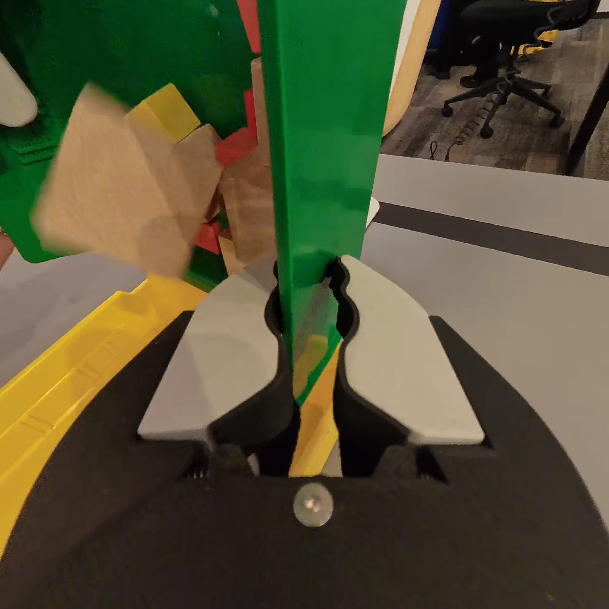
> dist the spot at (593, 140) to the spot at (465, 71)? In inches, please.
53.8 in
> I'm trying to figure out if the spot at (523, 415) or the spot at (584, 261) is closer to the camera. Which?
The spot at (523, 415)
> Compute the depth of the spot at (465, 71) in camera coordinates. In inches, please.
98.4 in
> Say how far the spot at (257, 225) is from the spot at (42, 254). In inches, please.
6.4 in
> Checking: how far is the spot at (419, 474) from my camera right now? In inches, please.
2.5 in
